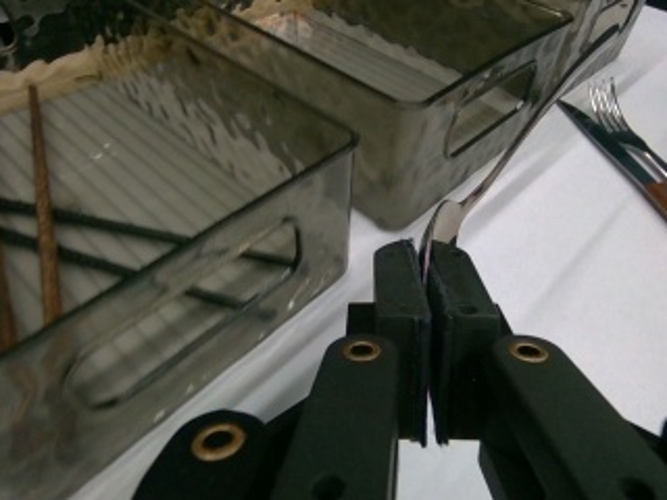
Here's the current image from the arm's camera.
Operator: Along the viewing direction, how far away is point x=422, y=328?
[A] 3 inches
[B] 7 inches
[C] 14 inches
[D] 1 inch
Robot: A
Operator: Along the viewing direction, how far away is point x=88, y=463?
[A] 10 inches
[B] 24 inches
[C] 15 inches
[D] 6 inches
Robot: D
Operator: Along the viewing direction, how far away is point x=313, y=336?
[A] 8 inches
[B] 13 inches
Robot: A
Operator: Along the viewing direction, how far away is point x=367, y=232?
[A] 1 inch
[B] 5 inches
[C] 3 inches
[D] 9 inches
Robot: D
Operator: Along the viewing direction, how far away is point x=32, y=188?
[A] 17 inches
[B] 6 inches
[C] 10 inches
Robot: C
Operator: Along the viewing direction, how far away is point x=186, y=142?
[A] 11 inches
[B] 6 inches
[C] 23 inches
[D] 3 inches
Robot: A
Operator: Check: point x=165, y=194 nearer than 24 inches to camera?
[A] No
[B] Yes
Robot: B
